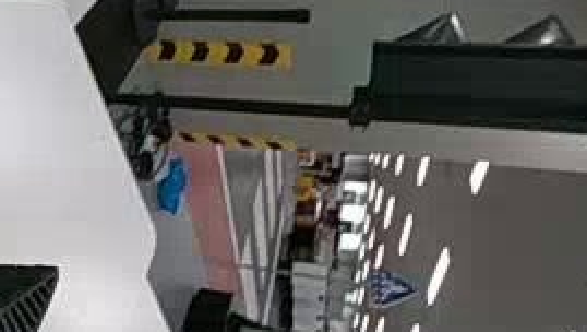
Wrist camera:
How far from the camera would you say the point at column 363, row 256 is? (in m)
Close to 12.79m.
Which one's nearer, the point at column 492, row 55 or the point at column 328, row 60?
The nearer one is the point at column 492, row 55.
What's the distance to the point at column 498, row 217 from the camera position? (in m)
Its depth is about 5.06m.
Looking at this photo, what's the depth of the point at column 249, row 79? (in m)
Approximately 2.59m.
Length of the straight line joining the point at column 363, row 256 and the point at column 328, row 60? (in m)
About 10.83m, straight-line.
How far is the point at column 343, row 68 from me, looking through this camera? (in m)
It's roughly 2.48m from the lens.
